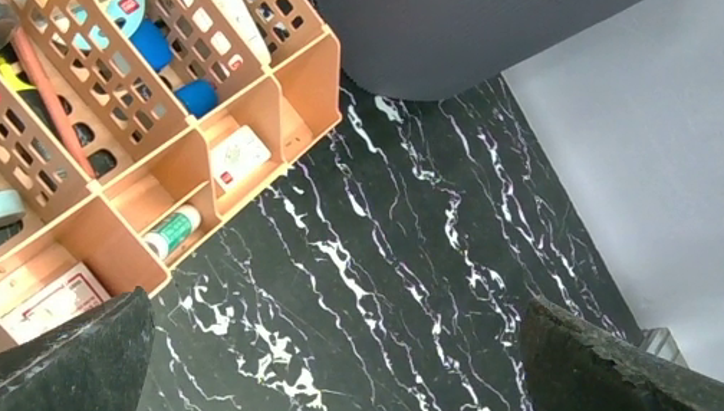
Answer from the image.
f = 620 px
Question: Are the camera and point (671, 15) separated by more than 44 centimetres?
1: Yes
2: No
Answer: 1

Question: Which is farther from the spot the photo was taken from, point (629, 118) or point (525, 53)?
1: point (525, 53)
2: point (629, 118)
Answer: 2

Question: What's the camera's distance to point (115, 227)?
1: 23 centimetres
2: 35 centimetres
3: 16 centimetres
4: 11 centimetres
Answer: 2

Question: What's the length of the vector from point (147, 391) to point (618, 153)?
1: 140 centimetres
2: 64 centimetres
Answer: 2

